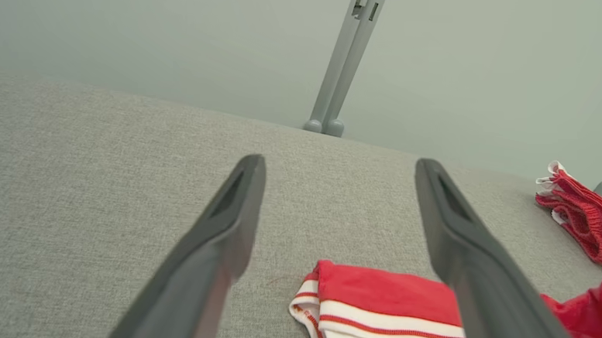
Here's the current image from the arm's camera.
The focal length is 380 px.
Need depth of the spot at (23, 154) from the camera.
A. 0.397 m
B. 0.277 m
B.
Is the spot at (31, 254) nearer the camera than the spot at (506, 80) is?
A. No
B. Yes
B.
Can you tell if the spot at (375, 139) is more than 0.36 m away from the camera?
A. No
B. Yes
B.
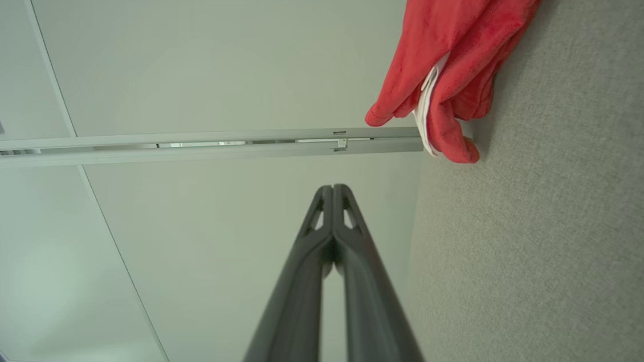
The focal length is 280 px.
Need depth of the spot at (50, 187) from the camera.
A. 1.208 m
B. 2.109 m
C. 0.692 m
C.
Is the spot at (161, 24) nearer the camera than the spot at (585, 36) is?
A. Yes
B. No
B.
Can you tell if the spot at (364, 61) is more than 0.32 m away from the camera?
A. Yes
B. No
A.
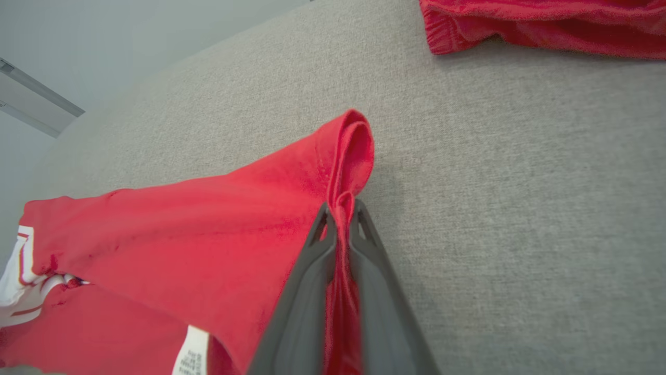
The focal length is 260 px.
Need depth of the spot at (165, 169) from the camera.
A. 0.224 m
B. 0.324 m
A.
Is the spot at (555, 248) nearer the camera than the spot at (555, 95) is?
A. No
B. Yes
B.
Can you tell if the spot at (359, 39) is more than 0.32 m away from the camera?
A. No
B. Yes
A.
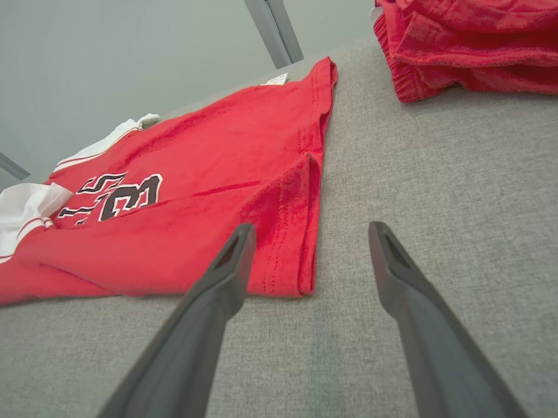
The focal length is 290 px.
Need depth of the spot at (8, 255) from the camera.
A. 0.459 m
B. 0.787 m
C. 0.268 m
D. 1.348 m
C.
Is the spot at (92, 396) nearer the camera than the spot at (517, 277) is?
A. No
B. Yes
A.
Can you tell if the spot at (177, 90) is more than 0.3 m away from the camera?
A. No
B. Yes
B.
